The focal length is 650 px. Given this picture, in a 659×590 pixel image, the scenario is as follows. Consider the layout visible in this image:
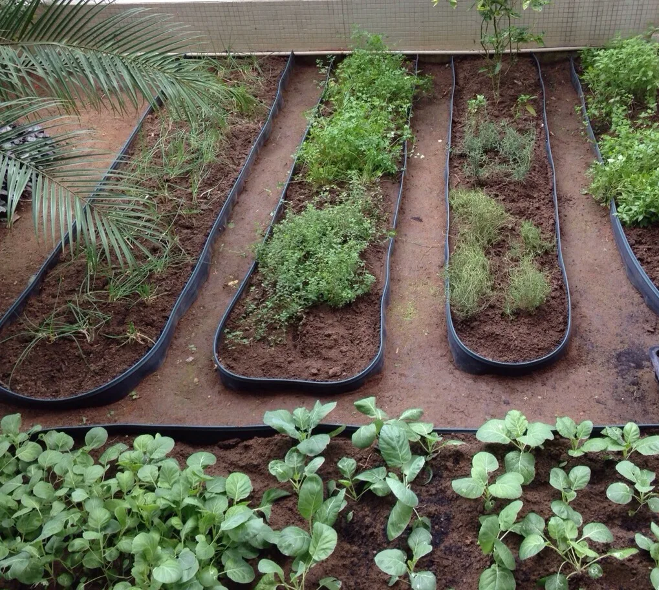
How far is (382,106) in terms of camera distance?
196 inches

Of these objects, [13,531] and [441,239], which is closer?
[13,531]

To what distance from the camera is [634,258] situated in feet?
12.5

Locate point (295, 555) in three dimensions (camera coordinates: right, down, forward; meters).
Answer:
(-0.13, 0.97, 2.41)

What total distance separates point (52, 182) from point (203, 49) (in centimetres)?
328

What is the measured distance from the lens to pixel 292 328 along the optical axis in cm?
373

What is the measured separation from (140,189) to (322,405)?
150cm

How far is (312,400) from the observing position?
3416mm

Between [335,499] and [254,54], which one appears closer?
[335,499]

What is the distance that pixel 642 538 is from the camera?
2.38 meters

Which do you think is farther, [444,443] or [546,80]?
[546,80]

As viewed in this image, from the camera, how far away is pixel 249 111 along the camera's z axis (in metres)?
5.24

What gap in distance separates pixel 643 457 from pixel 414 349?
4.24ft

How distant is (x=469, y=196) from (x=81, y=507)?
9.51 feet

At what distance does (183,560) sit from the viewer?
2270 mm

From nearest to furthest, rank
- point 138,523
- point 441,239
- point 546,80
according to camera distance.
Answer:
point 138,523, point 441,239, point 546,80

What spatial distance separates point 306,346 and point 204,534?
53.8 inches

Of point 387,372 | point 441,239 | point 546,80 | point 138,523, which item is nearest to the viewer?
point 138,523

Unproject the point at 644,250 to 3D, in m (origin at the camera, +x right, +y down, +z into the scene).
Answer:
(1.88, -0.27, 3.86)

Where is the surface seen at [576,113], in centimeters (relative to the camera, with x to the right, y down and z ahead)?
(193, -142, 505)

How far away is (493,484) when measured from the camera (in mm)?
2486

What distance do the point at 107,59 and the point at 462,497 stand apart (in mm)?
2896

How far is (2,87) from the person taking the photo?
345 centimetres
